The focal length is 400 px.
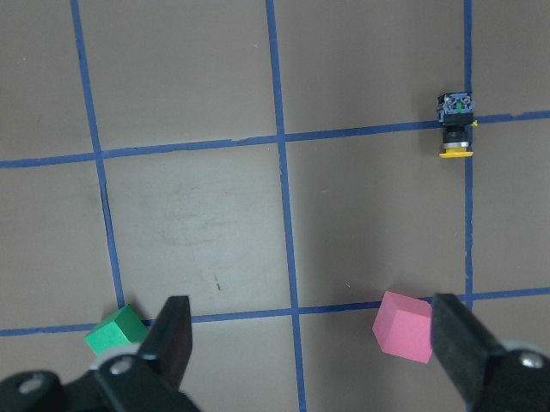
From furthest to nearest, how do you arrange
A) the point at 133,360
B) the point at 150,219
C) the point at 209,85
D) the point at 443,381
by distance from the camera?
the point at 443,381
the point at 150,219
the point at 209,85
the point at 133,360

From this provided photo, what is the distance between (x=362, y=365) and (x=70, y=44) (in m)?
0.57

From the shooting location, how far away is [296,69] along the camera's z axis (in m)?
0.50

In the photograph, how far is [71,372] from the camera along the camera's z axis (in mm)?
575

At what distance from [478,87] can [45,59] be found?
21.28 inches

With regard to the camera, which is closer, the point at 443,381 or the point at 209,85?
the point at 209,85

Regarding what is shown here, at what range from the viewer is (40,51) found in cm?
49.6

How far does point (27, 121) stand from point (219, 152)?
0.25 meters

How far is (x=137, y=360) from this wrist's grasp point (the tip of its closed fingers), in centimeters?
7.4

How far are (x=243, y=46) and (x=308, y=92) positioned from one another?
0.316ft

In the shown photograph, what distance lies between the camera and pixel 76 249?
542mm

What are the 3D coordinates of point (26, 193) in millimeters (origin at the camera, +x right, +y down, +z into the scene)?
(-338, -14, 529)

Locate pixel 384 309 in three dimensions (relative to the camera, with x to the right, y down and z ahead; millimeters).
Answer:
(135, 138, 529)

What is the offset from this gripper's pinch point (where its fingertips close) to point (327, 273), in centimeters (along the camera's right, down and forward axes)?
(5.1, 5.5, 38.7)

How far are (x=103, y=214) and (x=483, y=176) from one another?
501 mm

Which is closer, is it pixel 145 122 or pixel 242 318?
pixel 145 122

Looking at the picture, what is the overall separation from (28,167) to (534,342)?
72.8 centimetres

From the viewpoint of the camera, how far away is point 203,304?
55.6 cm

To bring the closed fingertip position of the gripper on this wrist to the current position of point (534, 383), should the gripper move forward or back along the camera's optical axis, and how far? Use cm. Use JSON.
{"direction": "back", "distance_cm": 6.9}

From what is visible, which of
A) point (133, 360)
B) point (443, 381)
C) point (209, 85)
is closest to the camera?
point (133, 360)

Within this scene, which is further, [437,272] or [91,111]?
[437,272]

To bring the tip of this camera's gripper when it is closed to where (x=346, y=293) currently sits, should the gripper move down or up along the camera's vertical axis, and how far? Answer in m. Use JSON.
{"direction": "down", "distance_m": 0.083}

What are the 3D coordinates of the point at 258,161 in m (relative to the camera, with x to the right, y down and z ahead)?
(-0.031, -0.055, 0.519)

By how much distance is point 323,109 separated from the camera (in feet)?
1.66

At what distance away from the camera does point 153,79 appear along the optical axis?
50.1cm

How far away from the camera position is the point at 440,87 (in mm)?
501

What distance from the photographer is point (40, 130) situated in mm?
513
